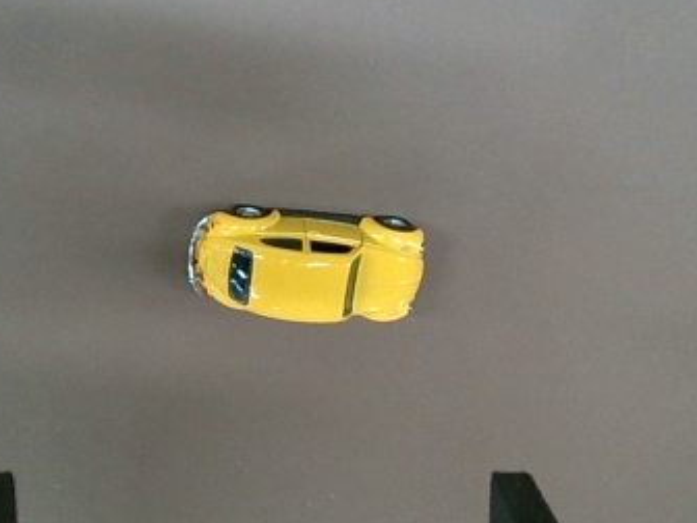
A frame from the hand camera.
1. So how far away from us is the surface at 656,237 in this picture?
41.2 centimetres.
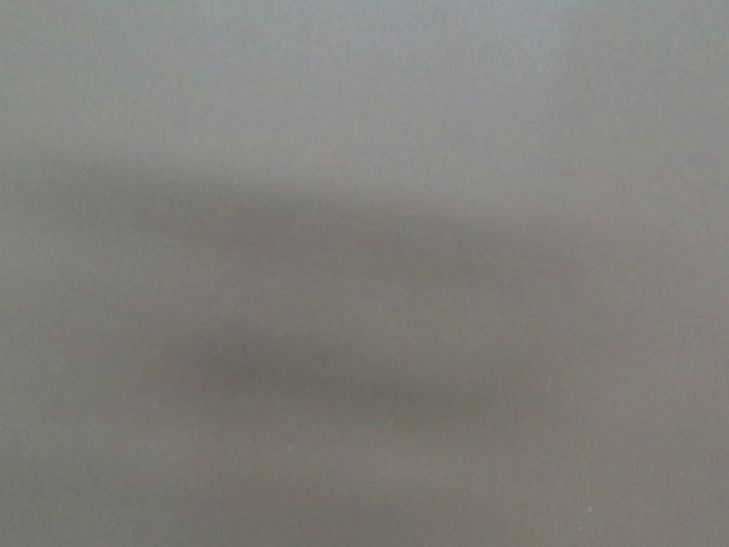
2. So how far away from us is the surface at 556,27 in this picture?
46.9 centimetres.
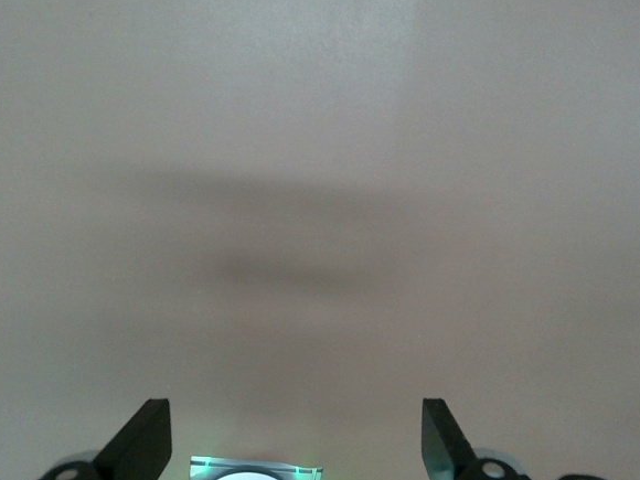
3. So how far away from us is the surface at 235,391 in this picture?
58.0 centimetres.
